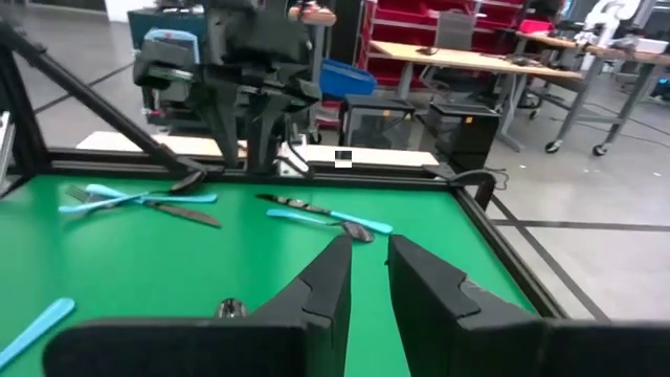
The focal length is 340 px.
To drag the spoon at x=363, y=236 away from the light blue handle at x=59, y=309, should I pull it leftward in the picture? No
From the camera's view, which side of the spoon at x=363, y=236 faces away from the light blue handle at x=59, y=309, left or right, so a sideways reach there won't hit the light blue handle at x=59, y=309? Right
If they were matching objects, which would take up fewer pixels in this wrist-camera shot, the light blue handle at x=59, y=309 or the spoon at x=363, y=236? The spoon
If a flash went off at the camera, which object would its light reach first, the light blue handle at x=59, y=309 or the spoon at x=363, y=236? The light blue handle
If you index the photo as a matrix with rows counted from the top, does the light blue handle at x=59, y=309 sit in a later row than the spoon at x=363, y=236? Yes
